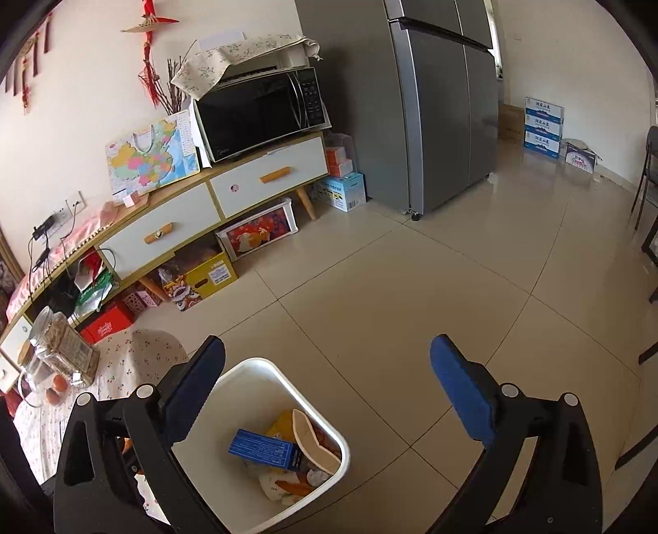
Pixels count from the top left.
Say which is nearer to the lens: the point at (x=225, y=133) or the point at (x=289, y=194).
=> the point at (x=225, y=133)
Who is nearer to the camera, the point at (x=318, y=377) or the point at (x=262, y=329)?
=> the point at (x=318, y=377)
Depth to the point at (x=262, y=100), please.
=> about 0.698 meters
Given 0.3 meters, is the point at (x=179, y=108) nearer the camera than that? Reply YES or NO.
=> NO
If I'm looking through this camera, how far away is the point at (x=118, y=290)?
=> about 0.704 meters
